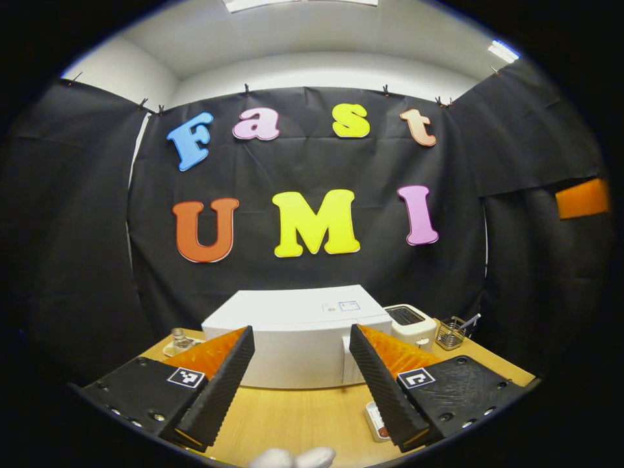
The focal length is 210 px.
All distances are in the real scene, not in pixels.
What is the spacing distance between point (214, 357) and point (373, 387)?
9.2cm

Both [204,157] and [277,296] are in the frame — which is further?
[204,157]

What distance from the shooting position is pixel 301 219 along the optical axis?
828mm

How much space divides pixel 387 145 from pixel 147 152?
3.953 ft

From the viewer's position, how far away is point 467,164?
75.3cm

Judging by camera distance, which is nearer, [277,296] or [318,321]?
[318,321]

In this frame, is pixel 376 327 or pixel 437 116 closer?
pixel 376 327

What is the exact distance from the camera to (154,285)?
27.79 inches

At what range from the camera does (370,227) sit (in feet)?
2.76

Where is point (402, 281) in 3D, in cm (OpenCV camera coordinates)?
(39.1, 23.0, 81.9)

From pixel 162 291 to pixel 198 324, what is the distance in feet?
0.76

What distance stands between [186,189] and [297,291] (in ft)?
2.23

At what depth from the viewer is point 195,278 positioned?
0.74 metres

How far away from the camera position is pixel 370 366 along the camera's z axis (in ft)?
0.31

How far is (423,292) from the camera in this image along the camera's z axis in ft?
2.67

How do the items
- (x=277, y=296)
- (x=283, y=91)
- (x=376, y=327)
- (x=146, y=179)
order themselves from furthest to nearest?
(x=283, y=91) > (x=146, y=179) > (x=277, y=296) > (x=376, y=327)

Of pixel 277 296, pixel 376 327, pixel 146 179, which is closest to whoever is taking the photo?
pixel 376 327

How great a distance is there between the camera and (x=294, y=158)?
2.746ft

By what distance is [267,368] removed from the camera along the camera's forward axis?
1.166 feet

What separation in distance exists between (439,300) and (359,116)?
1.08m

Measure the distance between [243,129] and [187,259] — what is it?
2.331 ft

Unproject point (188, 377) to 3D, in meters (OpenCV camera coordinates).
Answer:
(-0.056, 0.074, 0.059)

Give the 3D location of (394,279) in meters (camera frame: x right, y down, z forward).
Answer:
(0.352, 0.217, 0.818)
